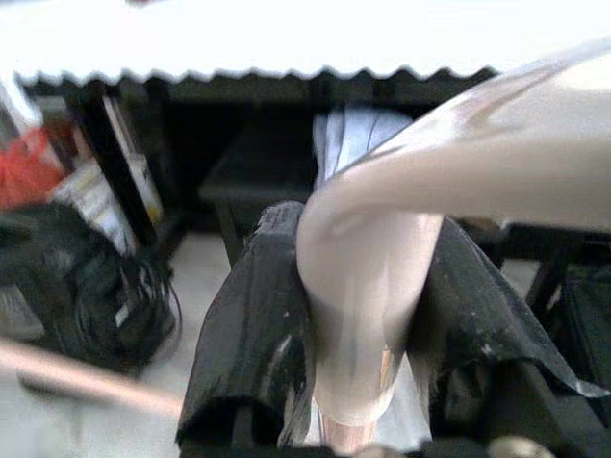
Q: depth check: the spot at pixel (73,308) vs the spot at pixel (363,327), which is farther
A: spot at pixel (73,308)
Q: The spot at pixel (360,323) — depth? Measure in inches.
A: 2.6
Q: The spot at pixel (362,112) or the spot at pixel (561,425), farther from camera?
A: spot at pixel (362,112)
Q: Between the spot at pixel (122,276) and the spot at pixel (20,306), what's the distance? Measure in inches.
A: 7.0
